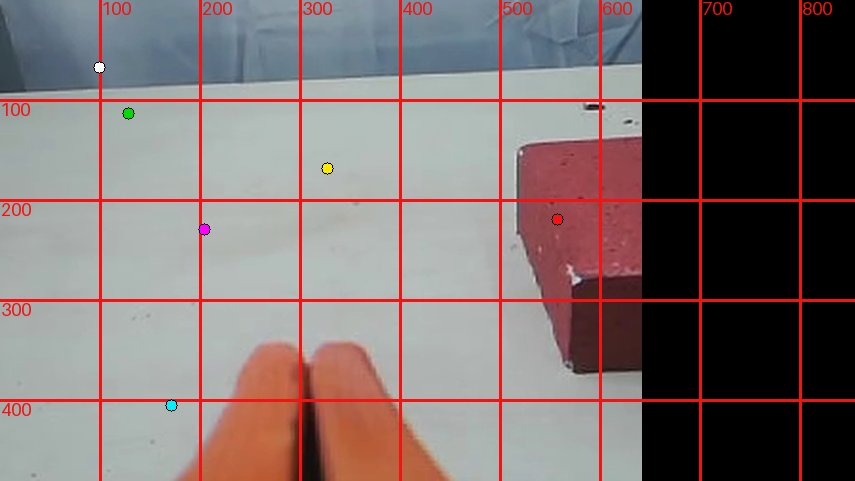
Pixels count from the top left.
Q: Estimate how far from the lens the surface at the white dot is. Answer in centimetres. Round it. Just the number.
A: 78
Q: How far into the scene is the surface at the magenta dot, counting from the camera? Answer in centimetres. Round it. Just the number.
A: 52
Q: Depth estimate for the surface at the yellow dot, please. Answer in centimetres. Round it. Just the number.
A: 58
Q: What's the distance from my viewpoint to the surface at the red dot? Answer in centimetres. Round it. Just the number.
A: 42
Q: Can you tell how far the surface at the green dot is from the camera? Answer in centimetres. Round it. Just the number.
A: 66
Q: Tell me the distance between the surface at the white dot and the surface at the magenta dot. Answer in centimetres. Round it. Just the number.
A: 31
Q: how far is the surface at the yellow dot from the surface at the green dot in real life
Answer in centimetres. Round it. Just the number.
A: 17
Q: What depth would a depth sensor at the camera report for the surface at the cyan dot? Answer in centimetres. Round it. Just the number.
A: 40
